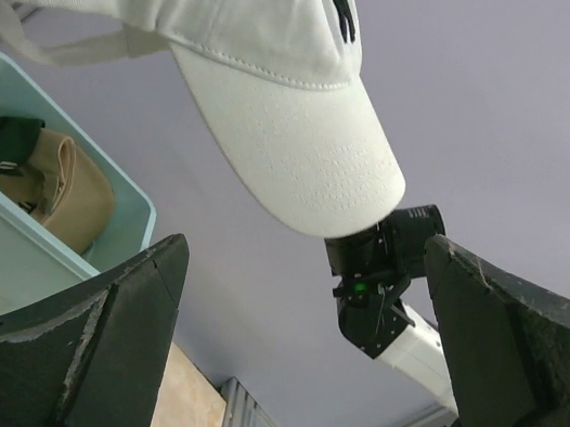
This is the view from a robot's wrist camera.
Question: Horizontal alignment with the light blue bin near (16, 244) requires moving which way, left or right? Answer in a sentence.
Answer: The answer is left.

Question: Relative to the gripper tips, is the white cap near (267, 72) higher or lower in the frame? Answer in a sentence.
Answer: In the frame, the white cap near (267, 72) appears higher than the gripper tips.

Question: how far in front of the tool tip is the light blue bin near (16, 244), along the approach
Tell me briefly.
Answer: 14.1 centimeters along the approach axis.

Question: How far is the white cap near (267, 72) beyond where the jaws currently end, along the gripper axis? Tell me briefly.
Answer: Around 9.6 centimeters forward.

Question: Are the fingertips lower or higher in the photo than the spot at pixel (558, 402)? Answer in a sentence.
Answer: The fingertips are higher in the photo.

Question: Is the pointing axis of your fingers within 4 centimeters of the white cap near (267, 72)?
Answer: yes

